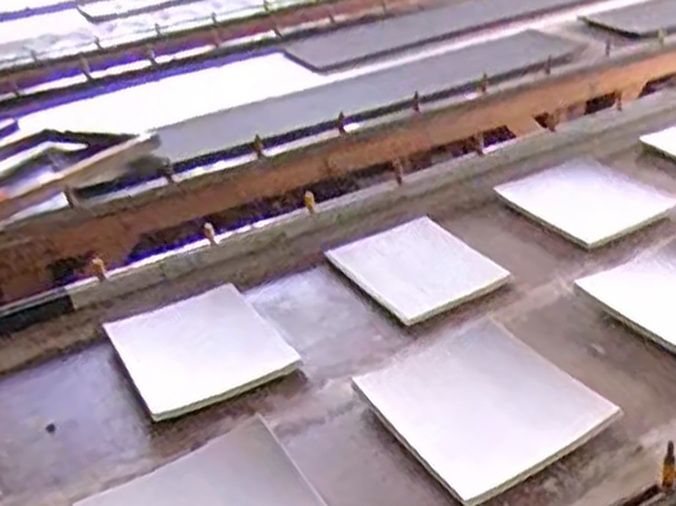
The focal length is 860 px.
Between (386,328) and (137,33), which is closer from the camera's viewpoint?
(386,328)

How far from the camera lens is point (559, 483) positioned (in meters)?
0.951

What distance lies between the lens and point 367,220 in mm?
1554

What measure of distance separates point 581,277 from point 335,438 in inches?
18.80

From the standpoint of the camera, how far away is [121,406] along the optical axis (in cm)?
116.8

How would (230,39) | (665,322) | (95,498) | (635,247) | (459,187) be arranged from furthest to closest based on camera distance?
(230,39)
(459,187)
(635,247)
(665,322)
(95,498)

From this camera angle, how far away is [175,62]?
248.5 cm

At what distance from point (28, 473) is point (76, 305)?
1.255 feet

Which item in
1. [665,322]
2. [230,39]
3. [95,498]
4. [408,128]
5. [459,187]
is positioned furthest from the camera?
[230,39]

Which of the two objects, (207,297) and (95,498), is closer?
(95,498)

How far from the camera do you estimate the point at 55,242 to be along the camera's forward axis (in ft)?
5.791

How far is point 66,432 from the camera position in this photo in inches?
45.24

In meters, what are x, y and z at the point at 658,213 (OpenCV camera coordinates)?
(0.543, -0.067, 1.415)

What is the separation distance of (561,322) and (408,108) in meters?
0.917

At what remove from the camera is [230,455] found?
1055mm

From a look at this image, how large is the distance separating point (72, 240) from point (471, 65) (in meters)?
1.186

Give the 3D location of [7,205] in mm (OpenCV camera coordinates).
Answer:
(-608, -88, 1685)

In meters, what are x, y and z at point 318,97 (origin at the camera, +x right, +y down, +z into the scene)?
(-0.049, -0.414, 2.322)

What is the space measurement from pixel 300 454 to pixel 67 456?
28.6 centimetres

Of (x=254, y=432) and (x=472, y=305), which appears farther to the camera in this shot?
(x=472, y=305)

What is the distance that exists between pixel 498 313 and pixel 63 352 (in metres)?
0.631

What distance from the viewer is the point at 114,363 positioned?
1289mm

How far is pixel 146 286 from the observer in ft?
4.822
